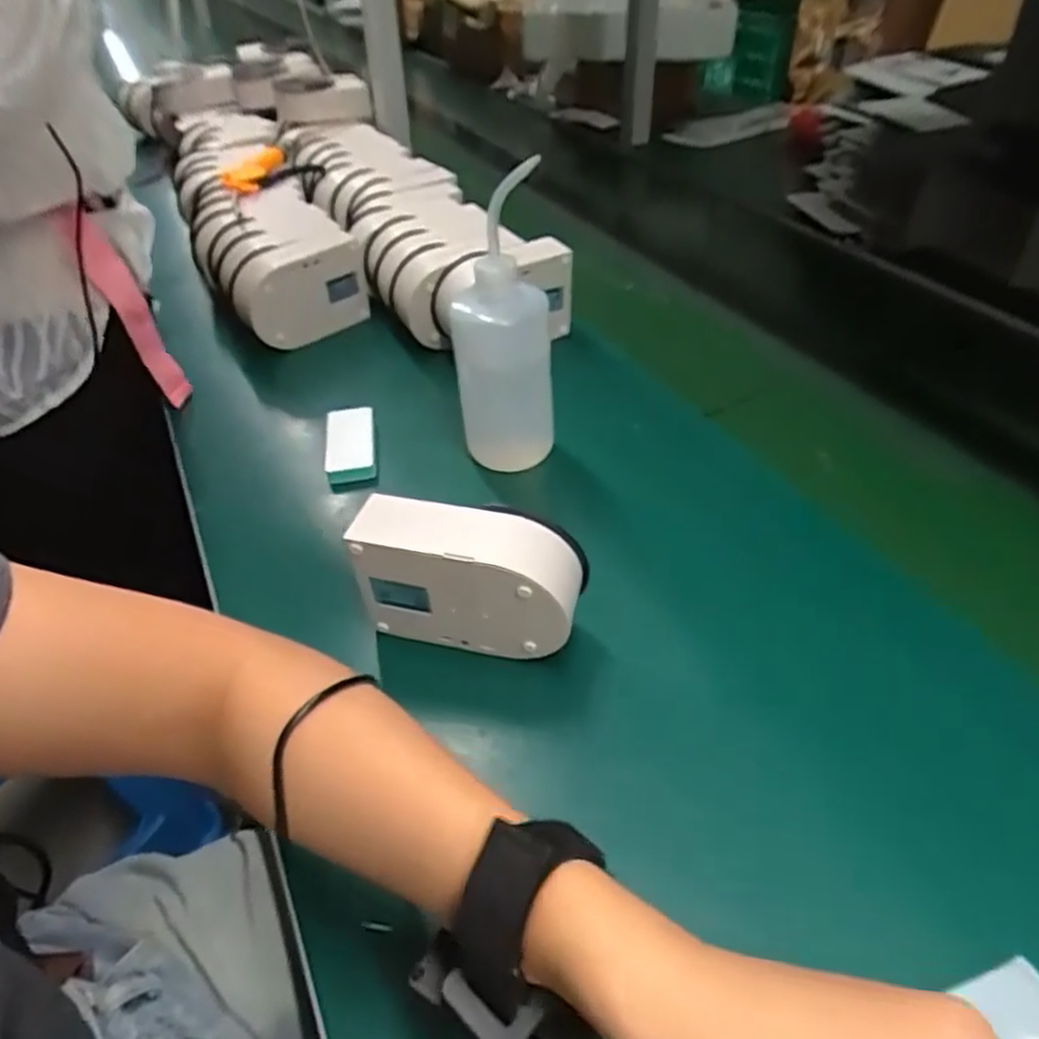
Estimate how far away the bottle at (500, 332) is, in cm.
54.8
